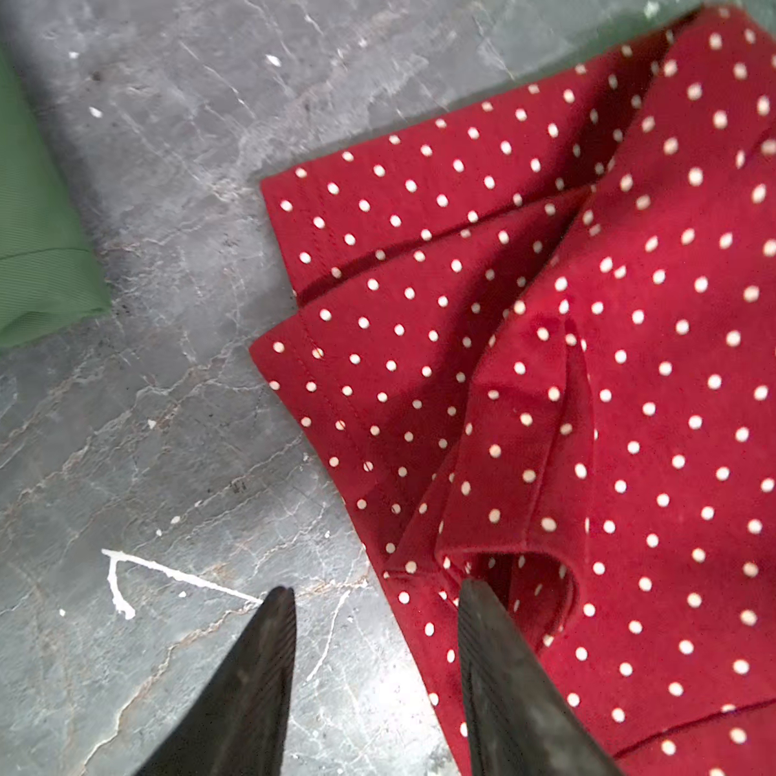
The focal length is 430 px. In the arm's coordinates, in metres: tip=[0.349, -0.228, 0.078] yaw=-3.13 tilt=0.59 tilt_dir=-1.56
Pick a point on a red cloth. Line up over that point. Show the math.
Red cloth: at (631, 370)
Where the gripper would land: (379, 547)
Error right in the picture ~ 0.082 m
Error up in the picture ~ 0.056 m
Picture right, in the arm's axes = (cos(yaw), sin(yaw)) = (cos(-3.13), sin(-3.13)) = (-1.000, -0.012)
Picture up, in the arm's axes = (-sin(yaw), cos(yaw)) = (0.012, -1.000)
Move = error right * picture right + error up * picture up = 0.082 * (-1.000, -0.012) + 0.056 * (0.012, -1.000) = (-0.081, -0.057) m
New position = tip + move = (0.349, -0.228) + (-0.081, -0.057) = (0.268, -0.285) m
Distance to move = sqrt((-0.081)**2 + (-0.057)**2) = 0.099 m
Lined up before the move (within 0.02 m)? 0.099 >= 0.02, so no
